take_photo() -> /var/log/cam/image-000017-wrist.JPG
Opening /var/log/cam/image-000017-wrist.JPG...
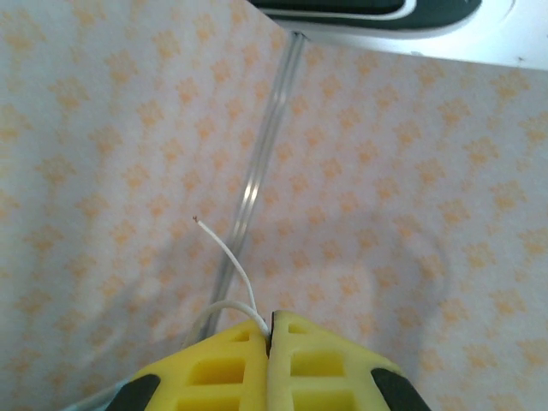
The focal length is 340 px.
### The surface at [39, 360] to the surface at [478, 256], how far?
~86.9 cm.

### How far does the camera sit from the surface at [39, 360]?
~64.1 cm.

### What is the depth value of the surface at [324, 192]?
~82.9 cm.

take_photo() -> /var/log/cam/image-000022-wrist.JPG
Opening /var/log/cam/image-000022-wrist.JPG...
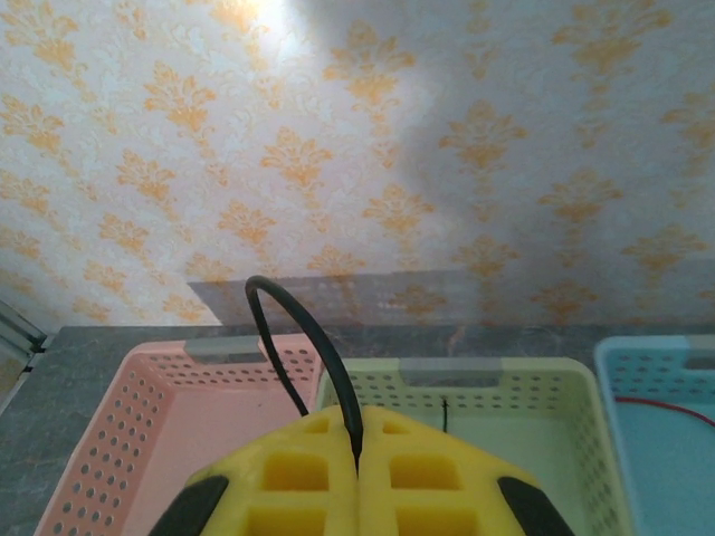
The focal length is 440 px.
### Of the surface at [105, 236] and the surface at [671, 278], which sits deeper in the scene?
The surface at [105, 236].

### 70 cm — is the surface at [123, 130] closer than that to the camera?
Yes.

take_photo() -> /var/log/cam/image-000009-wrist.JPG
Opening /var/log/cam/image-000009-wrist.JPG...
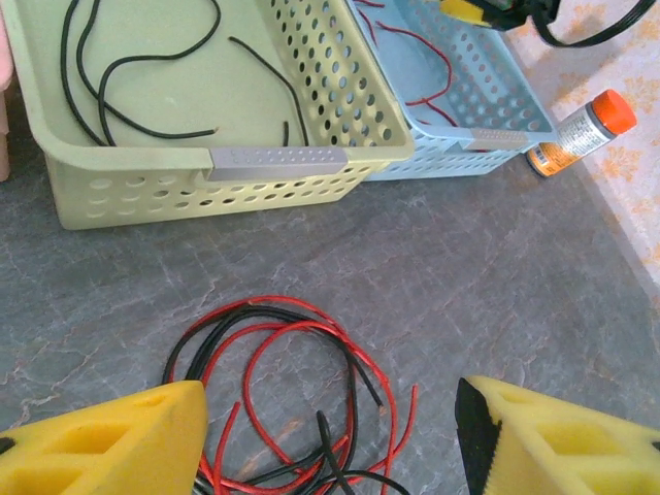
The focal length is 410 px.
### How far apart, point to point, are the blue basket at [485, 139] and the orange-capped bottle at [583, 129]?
~23.6 cm.

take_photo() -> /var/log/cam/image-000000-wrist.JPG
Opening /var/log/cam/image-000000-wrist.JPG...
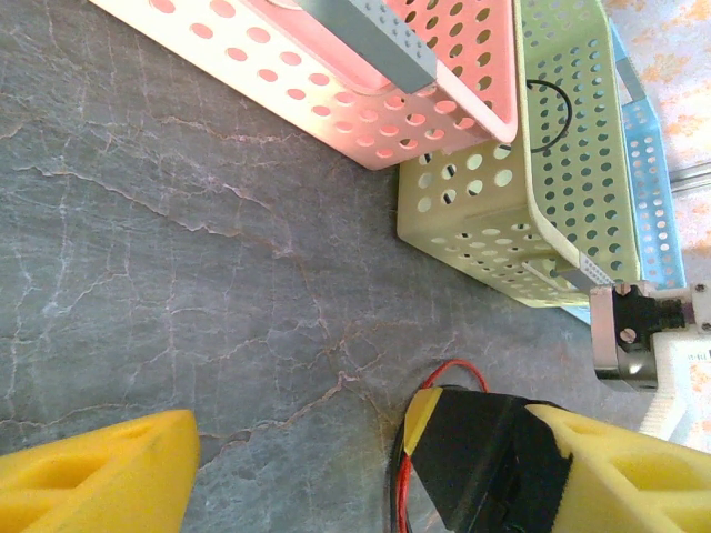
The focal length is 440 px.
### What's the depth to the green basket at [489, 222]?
~21.4 cm.

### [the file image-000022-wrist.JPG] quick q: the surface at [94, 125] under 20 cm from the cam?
No.

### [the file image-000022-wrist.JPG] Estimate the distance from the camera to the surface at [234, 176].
~36.8 cm.

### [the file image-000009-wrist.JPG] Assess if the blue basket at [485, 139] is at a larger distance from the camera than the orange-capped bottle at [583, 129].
No.

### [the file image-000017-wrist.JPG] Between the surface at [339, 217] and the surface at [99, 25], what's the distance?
~60.3 cm.

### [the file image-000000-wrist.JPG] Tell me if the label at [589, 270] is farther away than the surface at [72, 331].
Yes.

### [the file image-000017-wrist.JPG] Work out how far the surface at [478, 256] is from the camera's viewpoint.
~64.7 cm.

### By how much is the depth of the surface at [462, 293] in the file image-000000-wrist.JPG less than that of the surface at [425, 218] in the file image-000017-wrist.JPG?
39.8 cm.

